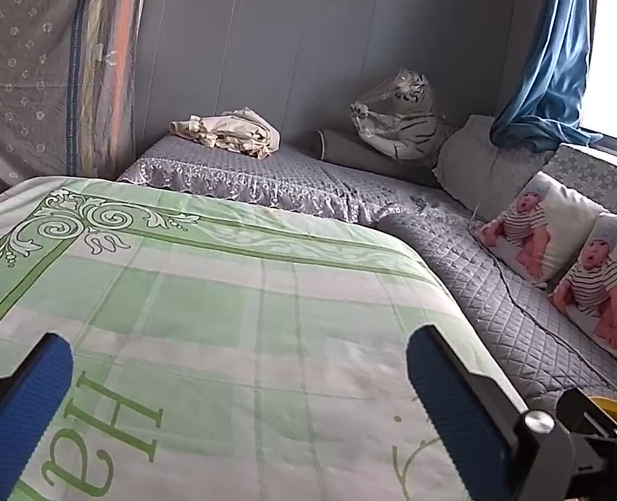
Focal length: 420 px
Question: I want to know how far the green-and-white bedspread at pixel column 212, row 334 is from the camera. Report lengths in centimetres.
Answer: I'd say 41.4 cm.

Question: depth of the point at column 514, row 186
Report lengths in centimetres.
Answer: I'd estimate 172.2 cm.

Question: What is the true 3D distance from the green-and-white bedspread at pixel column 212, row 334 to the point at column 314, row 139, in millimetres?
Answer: 2101 mm or so.

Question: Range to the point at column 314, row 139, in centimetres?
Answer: Depth: 238.1 cm.

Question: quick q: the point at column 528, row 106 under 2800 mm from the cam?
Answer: Yes.

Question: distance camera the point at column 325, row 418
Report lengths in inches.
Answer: 13.6 in from the camera.

